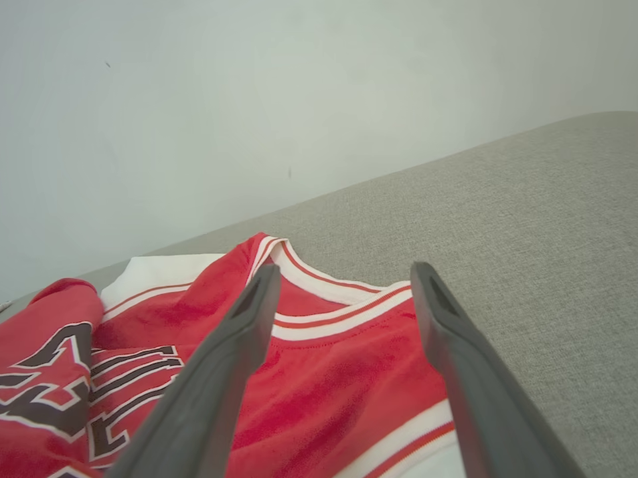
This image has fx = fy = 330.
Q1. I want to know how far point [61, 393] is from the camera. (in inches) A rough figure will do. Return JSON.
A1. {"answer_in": 8}

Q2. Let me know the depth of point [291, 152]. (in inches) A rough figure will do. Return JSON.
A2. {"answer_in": 23}

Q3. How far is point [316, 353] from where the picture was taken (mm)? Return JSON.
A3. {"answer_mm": 183}

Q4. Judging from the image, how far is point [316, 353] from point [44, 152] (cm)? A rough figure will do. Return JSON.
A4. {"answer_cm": 67}

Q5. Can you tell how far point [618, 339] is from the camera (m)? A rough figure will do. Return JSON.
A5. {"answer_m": 0.13}

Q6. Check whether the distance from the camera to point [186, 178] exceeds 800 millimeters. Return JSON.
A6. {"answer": false}

